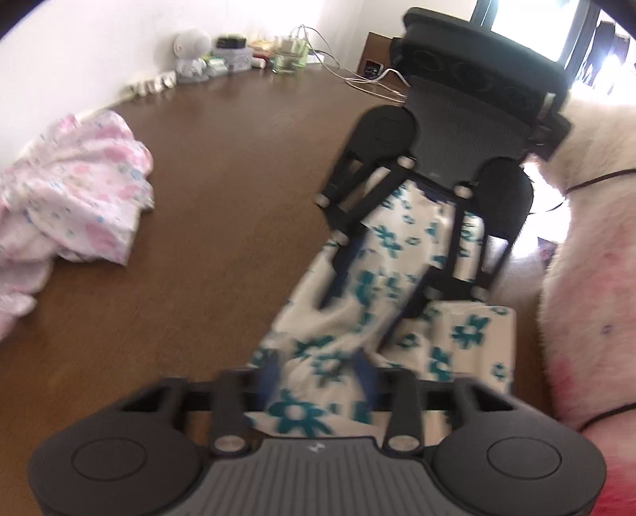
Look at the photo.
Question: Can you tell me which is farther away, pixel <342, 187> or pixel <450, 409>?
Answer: pixel <342, 187>

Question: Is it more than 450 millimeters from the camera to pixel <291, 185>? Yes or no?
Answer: no

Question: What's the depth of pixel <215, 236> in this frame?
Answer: approx. 234 millimeters

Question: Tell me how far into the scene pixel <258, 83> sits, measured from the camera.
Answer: approx. 537 millimeters

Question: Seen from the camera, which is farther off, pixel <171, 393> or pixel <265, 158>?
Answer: pixel <265, 158>

